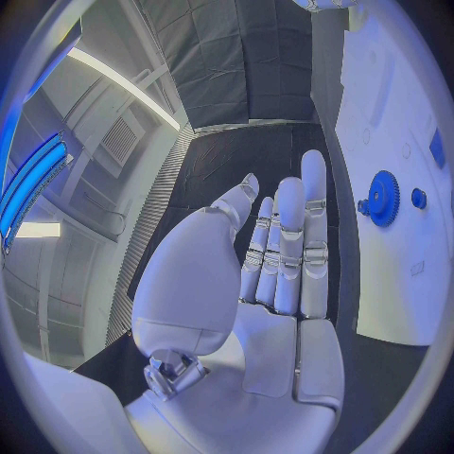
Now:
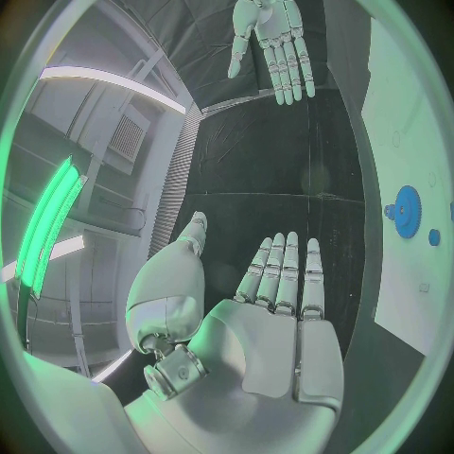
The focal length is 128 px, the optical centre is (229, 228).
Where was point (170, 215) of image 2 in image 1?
[150, 224]
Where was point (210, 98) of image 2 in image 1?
[204, 120]
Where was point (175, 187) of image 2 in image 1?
[158, 198]
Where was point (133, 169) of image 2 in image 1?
[121, 173]
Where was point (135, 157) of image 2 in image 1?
[125, 162]
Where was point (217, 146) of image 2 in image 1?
[203, 165]
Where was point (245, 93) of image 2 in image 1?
[236, 120]
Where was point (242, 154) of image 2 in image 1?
[226, 175]
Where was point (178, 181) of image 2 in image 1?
[162, 192]
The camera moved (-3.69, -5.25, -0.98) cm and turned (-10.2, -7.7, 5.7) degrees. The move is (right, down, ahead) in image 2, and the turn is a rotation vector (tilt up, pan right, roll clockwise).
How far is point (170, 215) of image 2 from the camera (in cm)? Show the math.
Same point in image 1: (150, 224)
Lens distortion: too large to triangulate
Depth by eye ≈ 118.5 cm
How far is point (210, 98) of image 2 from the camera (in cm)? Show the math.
Same point in image 1: (204, 120)
Lens distortion: too large to triangulate
Depth by eye ≈ 104.9 cm
